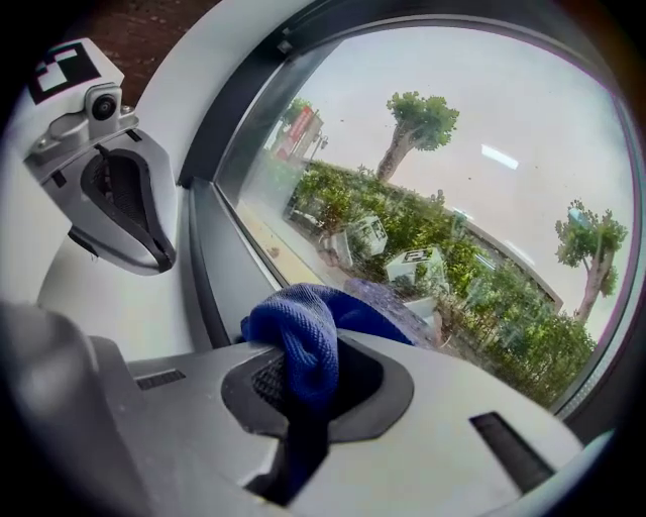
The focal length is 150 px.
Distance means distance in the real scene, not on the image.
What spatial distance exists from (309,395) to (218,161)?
67.0 cm

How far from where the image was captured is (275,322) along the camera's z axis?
0.277 ft

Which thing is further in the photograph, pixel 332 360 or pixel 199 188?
pixel 199 188

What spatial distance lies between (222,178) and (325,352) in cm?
64.2

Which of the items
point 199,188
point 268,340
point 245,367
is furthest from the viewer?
point 199,188

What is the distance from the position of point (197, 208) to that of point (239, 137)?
362 mm

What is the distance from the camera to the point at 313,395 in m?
0.070

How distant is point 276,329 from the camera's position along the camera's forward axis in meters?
0.084

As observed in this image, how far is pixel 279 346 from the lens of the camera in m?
0.078

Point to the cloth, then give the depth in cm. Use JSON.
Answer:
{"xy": [303, 337], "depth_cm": 7.7}

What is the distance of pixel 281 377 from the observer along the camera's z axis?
0.072 metres

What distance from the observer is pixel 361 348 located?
75 mm

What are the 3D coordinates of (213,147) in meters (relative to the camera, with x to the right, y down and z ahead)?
(-0.382, -0.374, 0.399)

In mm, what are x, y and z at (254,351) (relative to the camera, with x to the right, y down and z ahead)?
(-36, 51, 68)

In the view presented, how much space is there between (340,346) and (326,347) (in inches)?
0.52

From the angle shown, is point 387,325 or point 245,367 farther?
point 387,325

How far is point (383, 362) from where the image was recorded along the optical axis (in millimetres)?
62

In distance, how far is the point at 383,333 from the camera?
0.102 metres
